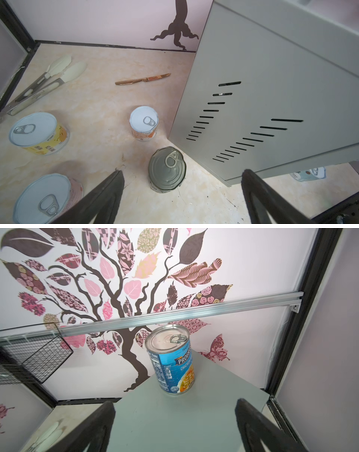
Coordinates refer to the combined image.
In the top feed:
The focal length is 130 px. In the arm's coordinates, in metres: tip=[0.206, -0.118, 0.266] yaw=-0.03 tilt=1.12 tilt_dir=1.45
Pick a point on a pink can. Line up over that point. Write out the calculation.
Pink can: at (48, 198)
Going straight down, the gripper lands at: (159, 198)
Error right in the image ≈ -0.192 m
Error up in the image ≈ -0.002 m
Image right, in the arm's axes = (cos(yaw), sin(yaw)) = (cos(-0.03), sin(-0.03)) = (1.000, -0.030)
Image up, in the arm's axes = (-sin(yaw), cos(yaw)) = (0.030, 1.000)
Move = error right · image right + error up · image up = -0.192 · (1.000, -0.030) + (-0.002) · (0.030, 1.000) = (-0.192, 0.004) m
Goal = tip + move = (0.206, -0.118) + (-0.192, 0.004) = (0.014, -0.114) m
Length of the move = √((-0.192)² + 0.004²) = 0.192 m
Lined up before moving (within 0.02 m)? 0.192 ≥ 0.02, so no
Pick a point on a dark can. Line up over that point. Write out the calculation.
Dark can: at (167, 170)
Going straight down, the gripper lands at: (159, 198)
Error right in the image ≈ 0.004 m
Error up in the image ≈ 0.036 m
Image right, in the arm's axes = (cos(yaw), sin(yaw)) = (cos(-0.03), sin(-0.03)) = (1.000, -0.030)
Image up, in the arm's axes = (-sin(yaw), cos(yaw)) = (0.030, 1.000)
Move = error right · image right + error up · image up = 0.004 · (1.000, -0.030) + 0.036 · (0.030, 1.000) = (0.005, 0.036) m
Goal = tip + move = (0.206, -0.118) + (0.005, 0.036) = (0.211, -0.082) m
Length of the move = √(0.005² + 0.036²) = 0.036 m
Lined up before moving (within 0.02 m)? 0.036 ≥ 0.02, so no
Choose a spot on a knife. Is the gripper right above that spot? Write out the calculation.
Knife: at (142, 80)
Going straight down, the gripper lands at: (159, 198)
Error right in the image ≈ -0.099 m
Error up in the image ≈ 0.350 m
Image right, in the arm's axes = (cos(yaw), sin(yaw)) = (cos(-0.03), sin(-0.03)) = (1.000, -0.030)
Image up, in the arm's axes = (-sin(yaw), cos(yaw)) = (0.030, 1.000)
Move = error right · image right + error up · image up = -0.099 · (1.000, -0.030) + 0.350 · (0.030, 1.000) = (-0.089, 0.353) m
Goal = tip + move = (0.206, -0.118) + (-0.089, 0.353) = (0.117, 0.235) m
Length of the move = √((-0.089)² + 0.353²) = 0.364 m
Lined up (within 0.02 m)? 0.364 ≥ 0.02, so no
